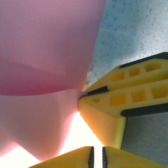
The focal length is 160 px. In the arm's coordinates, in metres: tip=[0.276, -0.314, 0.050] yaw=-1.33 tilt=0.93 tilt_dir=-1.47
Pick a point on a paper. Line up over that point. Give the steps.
Paper: pixel (28, 60)
Going straight down, the gripper lands at: (60, 129)
Gap right in the image ≈ -0.008 m
Gap up in the image ≈ 0.051 m
Image right, in the arm's axes = (cos(yaw), sin(yaw)) = (cos(-1.33), sin(-1.33)) = (0.238, -0.971)
Image up, in the arm's axes = (-sin(yaw), cos(yaw)) = (0.971, 0.238)
Move = gap right * image right + gap up * image up = -0.008 * (0.238, -0.971) + 0.051 * (0.971, 0.238) = (0.048, 0.020) m
New position = tip + move = (0.276, -0.314) + (0.048, 0.020) = (0.324, -0.294) m
Distance to move = sqrt(0.048^2 + 0.020^2) = 0.052 m
Lined up to begin with (within 0.02 m)? 0.052 >= 0.02, so no
